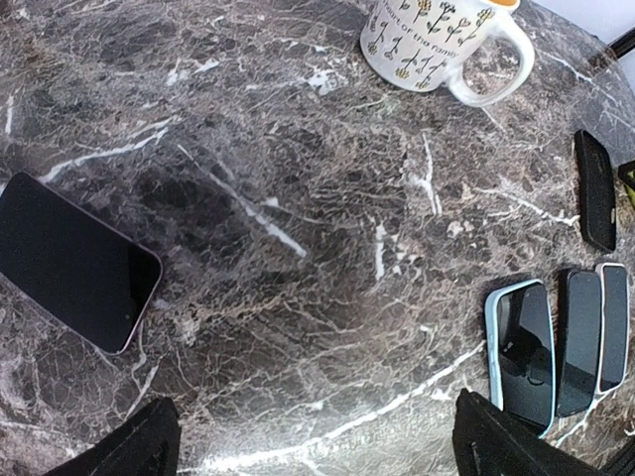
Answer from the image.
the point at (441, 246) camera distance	24.8 cm
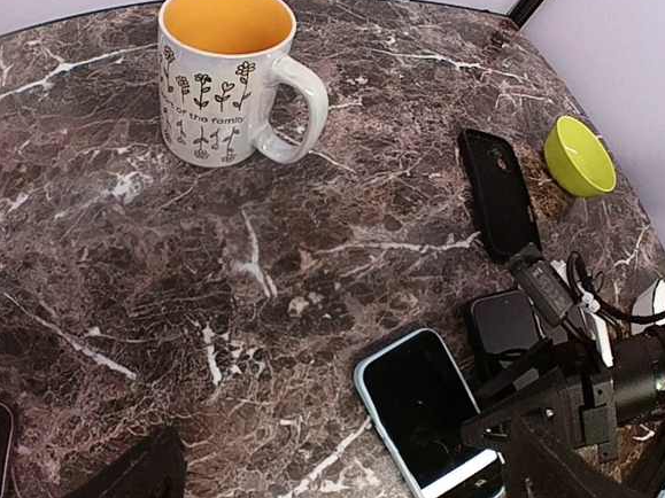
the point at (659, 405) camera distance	17.8 cm
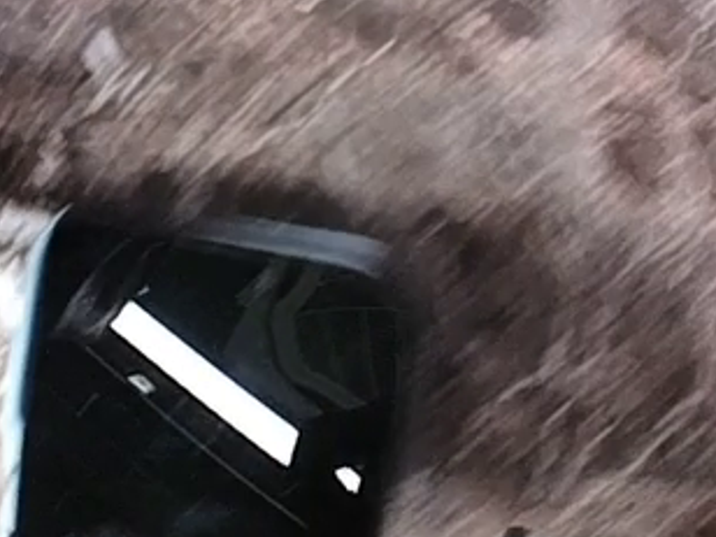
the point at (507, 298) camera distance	14.4 cm
